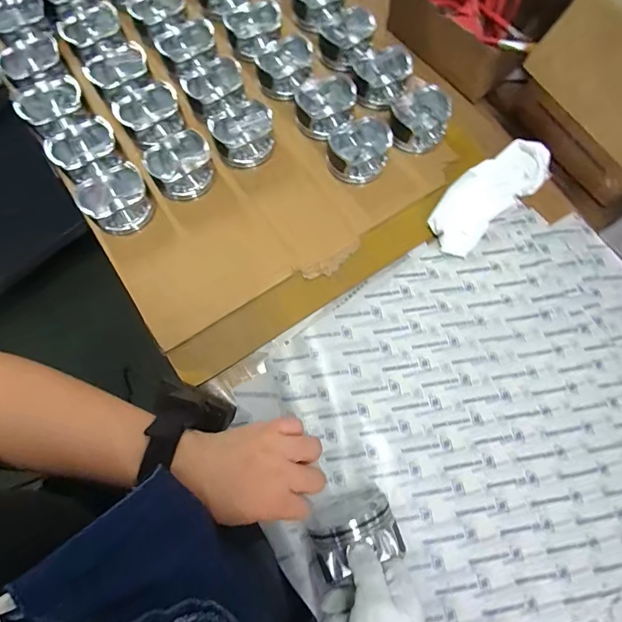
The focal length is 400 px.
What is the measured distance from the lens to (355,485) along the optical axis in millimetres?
436

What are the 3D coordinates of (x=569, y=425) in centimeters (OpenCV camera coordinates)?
(29.7, 13.2, 46.4)

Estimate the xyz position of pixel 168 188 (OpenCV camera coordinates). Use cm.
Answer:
(-18.4, -15.8, 52.0)

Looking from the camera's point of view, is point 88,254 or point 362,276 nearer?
point 362,276

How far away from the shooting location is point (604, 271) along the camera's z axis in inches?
20.66

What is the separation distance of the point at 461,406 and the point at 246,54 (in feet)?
1.864

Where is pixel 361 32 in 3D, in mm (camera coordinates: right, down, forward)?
(73, -402, 582)

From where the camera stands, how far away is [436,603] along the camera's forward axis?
406 millimetres

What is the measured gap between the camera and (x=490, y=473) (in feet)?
1.454

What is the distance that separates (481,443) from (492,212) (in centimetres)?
28.9

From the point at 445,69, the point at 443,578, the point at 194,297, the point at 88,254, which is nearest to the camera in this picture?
the point at 443,578

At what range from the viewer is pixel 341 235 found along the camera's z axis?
0.528 m

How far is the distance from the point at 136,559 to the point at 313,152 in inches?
19.89

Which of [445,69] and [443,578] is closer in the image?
[443,578]

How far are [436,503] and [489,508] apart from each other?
0.058 metres

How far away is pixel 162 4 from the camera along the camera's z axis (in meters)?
0.587

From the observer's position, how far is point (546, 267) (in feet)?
1.712

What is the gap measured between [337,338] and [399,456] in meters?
0.148

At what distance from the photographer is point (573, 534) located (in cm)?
42.9

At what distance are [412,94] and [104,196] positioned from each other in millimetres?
423

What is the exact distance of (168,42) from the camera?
1.897ft

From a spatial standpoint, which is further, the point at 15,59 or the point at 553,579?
the point at 15,59

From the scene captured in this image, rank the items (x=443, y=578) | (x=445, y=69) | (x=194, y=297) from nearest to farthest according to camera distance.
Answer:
(x=443, y=578) → (x=194, y=297) → (x=445, y=69)
